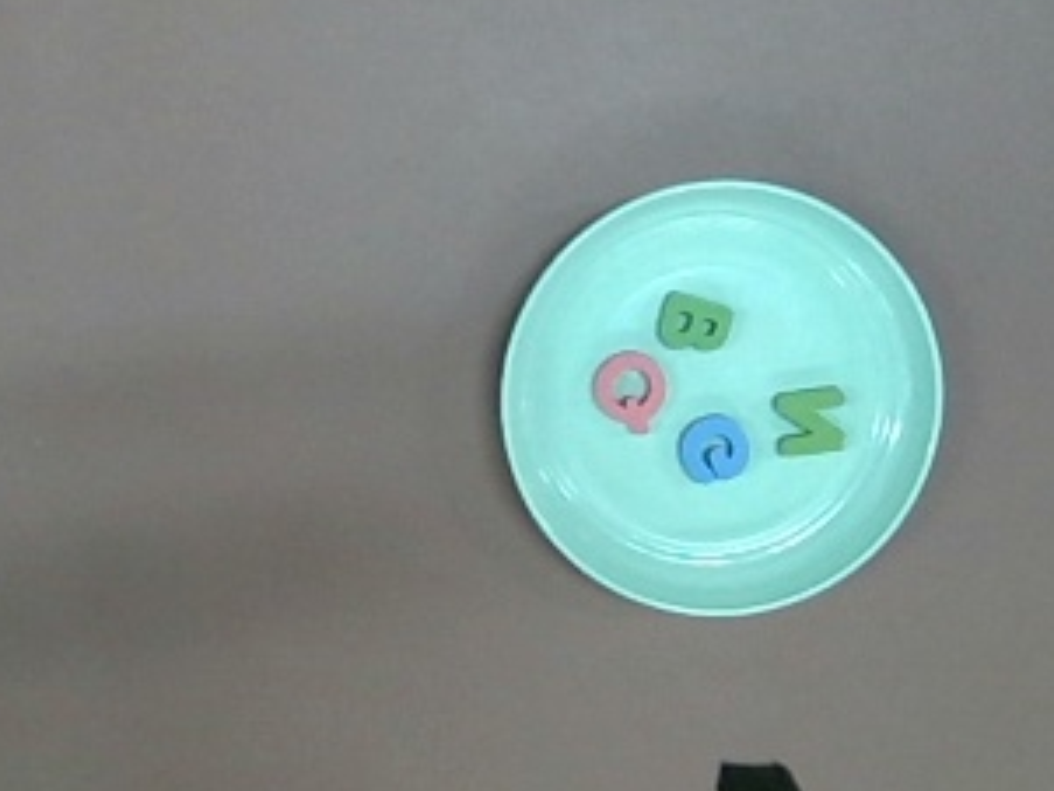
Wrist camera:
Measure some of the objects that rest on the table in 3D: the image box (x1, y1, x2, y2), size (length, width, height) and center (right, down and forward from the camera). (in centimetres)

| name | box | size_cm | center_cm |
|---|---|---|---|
| mint green plate | [501, 182, 942, 616] | [19.4, 19.3, 1.7] | [8.7, 0.1, 63.2] |

